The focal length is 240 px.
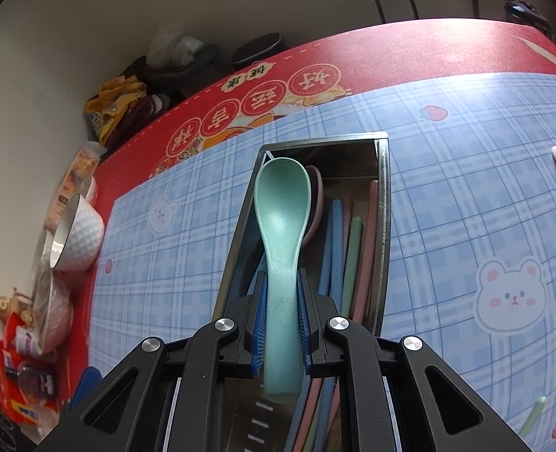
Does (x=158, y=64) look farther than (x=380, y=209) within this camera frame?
Yes

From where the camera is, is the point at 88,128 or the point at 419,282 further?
the point at 88,128

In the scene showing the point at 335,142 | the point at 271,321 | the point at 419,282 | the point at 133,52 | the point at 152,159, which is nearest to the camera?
the point at 271,321

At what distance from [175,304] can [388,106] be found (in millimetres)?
286

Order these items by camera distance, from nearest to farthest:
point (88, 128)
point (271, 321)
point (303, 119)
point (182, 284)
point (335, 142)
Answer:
point (271, 321), point (335, 142), point (182, 284), point (303, 119), point (88, 128)

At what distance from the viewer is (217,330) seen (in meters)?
0.076

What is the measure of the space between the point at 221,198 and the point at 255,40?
981mm

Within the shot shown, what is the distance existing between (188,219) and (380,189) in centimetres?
19.8

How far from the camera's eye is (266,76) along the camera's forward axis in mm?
319

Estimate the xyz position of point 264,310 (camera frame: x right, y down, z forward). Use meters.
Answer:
(-0.006, 0.037, 0.100)

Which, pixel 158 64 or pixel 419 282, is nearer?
pixel 419 282

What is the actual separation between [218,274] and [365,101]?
22.3 centimetres

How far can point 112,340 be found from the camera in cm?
23.0

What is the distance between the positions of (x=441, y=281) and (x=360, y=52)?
0.312 meters

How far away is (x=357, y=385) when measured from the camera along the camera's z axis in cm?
5.1

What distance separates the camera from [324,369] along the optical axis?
0.065 meters

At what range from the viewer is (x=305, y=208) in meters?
0.145

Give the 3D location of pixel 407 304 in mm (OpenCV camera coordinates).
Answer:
(81, 49, 127)

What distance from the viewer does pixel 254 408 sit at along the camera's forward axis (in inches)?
5.32

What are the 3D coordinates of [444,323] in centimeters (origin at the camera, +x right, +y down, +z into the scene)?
(10.2, 6.0, 11.1)

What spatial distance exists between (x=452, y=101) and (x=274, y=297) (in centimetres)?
24.1

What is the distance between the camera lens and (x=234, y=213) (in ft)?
0.722

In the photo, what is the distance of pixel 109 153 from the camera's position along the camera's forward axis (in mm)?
596
